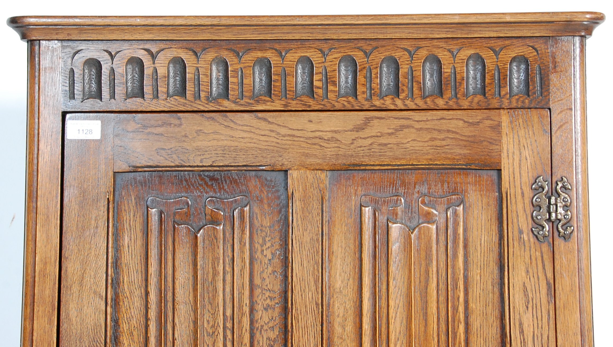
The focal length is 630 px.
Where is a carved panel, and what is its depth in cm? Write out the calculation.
Location: (312, 75)
Opposite edges: (66, 75), (548, 75)
Size in the image = 548 − 66 = 482 px
True size ≈ 71.2 cm
Depth = focal length × true size ÷ size in the image = 630 × 71.2 ÷ 482 = 93.1 cm
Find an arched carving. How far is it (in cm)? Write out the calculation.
Location: (347, 77)
Opposite edges: (347, 54), (348, 96)
Size in the image = √((348 − 347)² + (96 − 54)²) = 42 px
True size ≈ 6.2 cm
Depth = focal length × true size ÷ size in the image = 630 × 6.2 ÷ 42 = 93.0 cm
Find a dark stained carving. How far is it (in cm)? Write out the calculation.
Location: (475, 75)
Opposite edges: (475, 53), (475, 94)
Size in the image = 94 − 53 = 41 px
True size ≈ 6.1 cm
Depth = focal length × true size ÷ size in the image = 630 × 6.1 ÷ 41 = 93.7 cm
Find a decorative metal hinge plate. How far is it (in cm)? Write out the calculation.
Location: (551, 209)
Opposite edges: (544, 241), (547, 181)
Size in the image = √((547 − 544)² + (241 − 181)²) = 60 px
True size ≈ 8.8 cm
Depth = focal length × true size ÷ size in the image = 630 × 8.8 ÷ 60 = 92.4 cm
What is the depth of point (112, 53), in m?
0.934
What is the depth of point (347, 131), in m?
0.936
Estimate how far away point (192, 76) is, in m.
0.939
